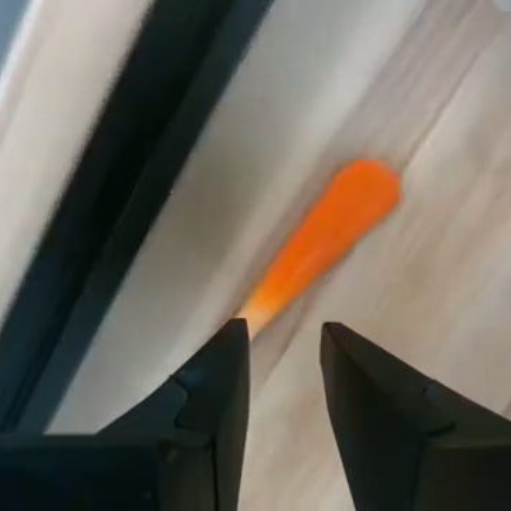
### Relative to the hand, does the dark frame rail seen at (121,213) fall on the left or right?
From what I can see, left.

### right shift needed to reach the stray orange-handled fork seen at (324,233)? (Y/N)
Y

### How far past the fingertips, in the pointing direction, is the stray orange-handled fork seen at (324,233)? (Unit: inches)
0.7 in in the pointing direction.

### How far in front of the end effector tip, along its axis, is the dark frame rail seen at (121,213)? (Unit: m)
0.006 m from the fingertips.

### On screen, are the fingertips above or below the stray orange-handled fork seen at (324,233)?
The fingertips appear below the stray orange-handled fork seen at (324,233) in the frame.

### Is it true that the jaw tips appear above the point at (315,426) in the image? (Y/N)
Y.

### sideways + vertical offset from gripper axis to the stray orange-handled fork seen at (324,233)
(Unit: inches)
It's 0.4 in right and 0.8 in up in the gripper's frame.

